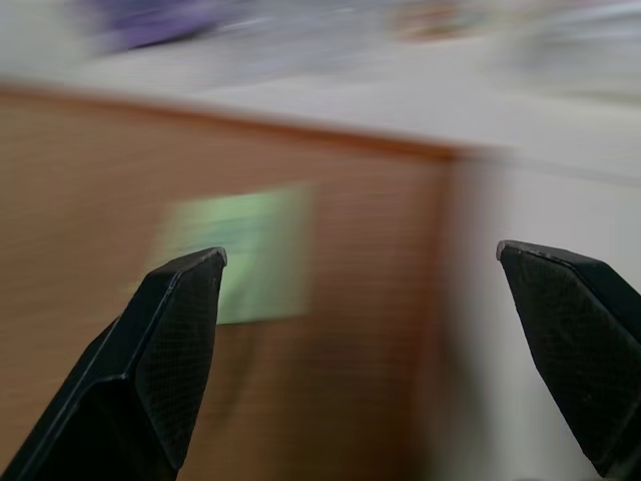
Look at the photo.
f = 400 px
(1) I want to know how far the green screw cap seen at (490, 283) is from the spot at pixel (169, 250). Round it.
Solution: no green screw cap in this image
(2) Is the spot at pixel (422, 376) or the note the nearer one?
Solution: the spot at pixel (422, 376)
